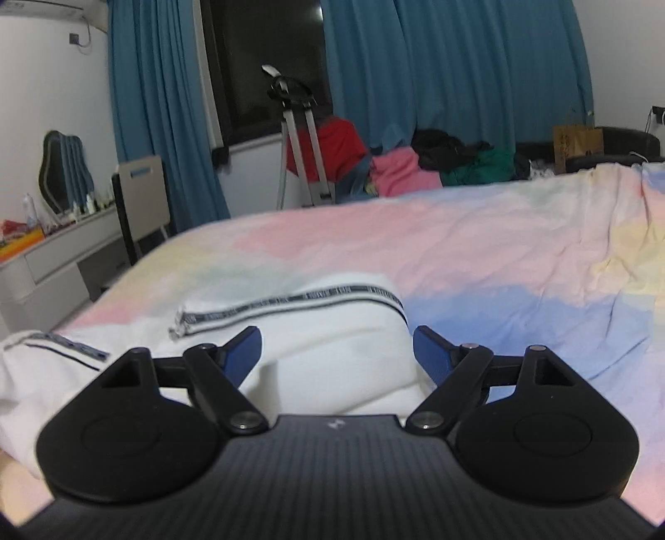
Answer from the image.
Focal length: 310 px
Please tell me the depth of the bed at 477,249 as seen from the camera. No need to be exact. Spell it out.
thirty-nine centimetres
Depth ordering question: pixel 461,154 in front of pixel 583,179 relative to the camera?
no
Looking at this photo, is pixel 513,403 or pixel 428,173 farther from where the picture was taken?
pixel 428,173
